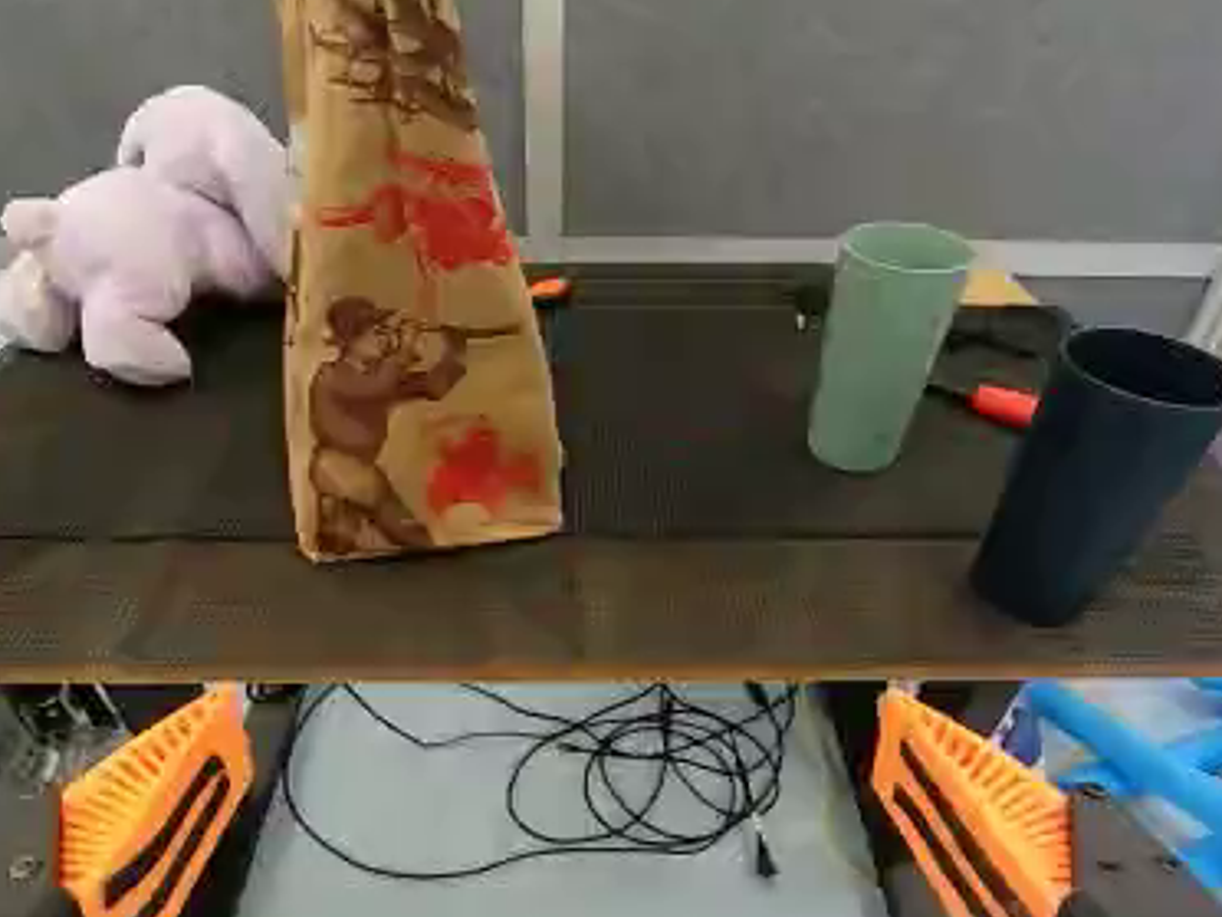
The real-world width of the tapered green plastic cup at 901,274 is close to 7 cm.
